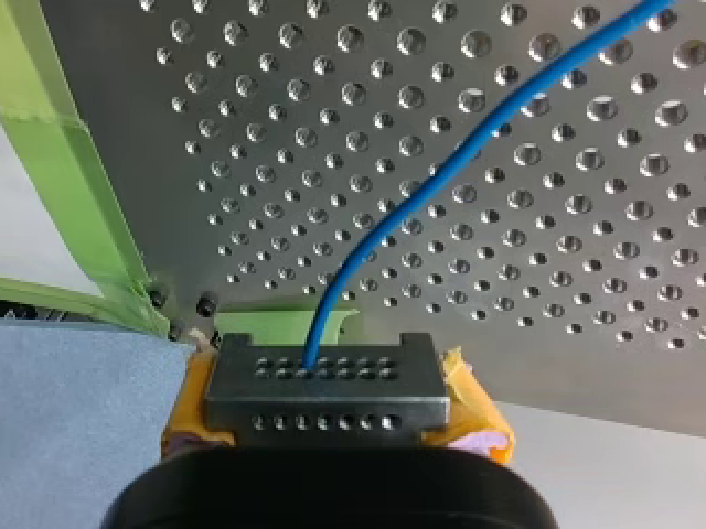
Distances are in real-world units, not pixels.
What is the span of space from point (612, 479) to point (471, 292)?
18.1 centimetres

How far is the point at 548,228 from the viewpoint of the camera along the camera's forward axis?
0.263 m

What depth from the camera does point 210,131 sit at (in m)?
0.268

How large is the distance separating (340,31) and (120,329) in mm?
260

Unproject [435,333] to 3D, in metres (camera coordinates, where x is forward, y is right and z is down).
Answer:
(0.329, 0.041, 0.034)

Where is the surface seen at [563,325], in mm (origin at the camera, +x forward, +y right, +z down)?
(301, 93, 27)

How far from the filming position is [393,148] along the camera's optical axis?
252 millimetres

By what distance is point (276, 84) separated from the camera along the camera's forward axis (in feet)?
0.797

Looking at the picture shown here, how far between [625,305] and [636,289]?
11mm

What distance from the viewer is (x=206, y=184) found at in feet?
0.964

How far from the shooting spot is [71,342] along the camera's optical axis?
0.413 metres

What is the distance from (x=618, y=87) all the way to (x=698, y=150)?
1.41 inches

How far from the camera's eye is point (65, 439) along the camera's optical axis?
474 millimetres

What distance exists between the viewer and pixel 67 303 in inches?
15.88

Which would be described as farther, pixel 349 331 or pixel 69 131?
pixel 349 331

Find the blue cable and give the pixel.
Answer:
(460, 166)

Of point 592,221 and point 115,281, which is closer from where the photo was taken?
point 592,221

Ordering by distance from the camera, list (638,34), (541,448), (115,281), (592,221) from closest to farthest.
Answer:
(638,34)
(592,221)
(115,281)
(541,448)
